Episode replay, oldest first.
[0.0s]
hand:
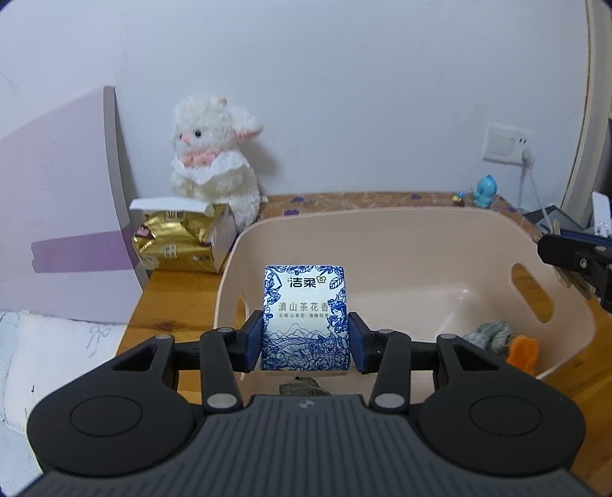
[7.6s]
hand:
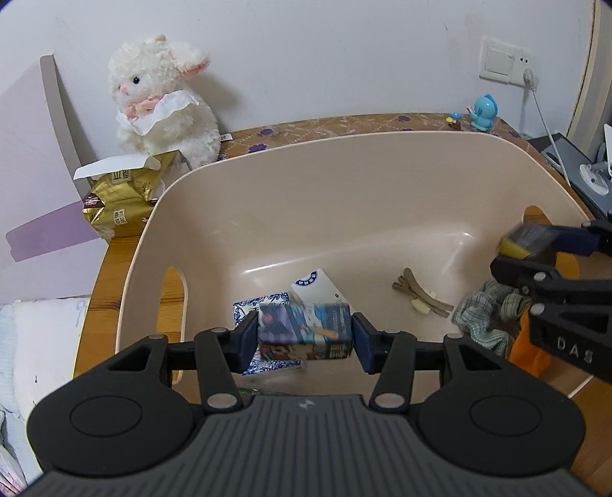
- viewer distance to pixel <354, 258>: 266 mm
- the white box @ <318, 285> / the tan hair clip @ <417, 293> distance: 86 mm
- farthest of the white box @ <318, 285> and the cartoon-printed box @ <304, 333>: The white box
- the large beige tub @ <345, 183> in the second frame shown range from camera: 224 mm
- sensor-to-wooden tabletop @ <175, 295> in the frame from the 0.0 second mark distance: 350 mm
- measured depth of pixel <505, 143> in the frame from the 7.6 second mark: 189 mm
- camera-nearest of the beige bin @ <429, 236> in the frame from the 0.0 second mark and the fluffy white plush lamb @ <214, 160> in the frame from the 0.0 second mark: The beige bin
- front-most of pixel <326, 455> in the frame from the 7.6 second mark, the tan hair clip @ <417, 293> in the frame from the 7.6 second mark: Pixel <326, 455> in the frame from the 7.6 second mark
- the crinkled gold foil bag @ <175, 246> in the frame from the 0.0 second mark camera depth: 366 mm
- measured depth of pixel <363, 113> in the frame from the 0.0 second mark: 486 mm
